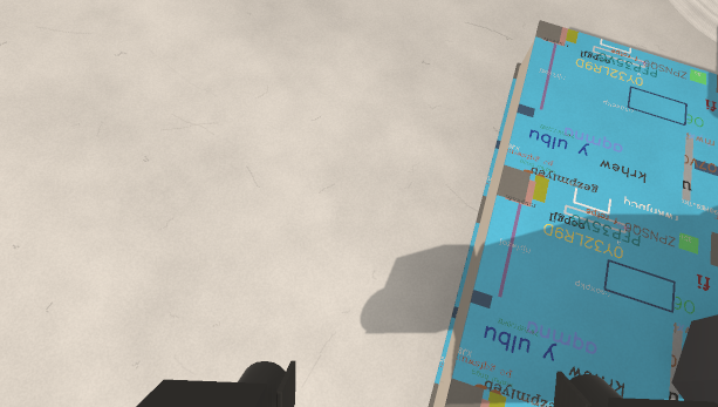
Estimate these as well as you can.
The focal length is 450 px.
What distance is there between the spot at pixel 244,313 and the book at 649,237 (cm)?
approx. 14.5 cm
If I'm looking through this camera, how far away is the spot at pixel 692,119 (cm)?
approx. 17.5 cm
The spot at pixel 374,305 or the spot at pixel 173,67: which one is nearer the camera?
the spot at pixel 374,305
Estimate depth: the book at 649,237. Report lengths in cm.
approx. 15.2 cm
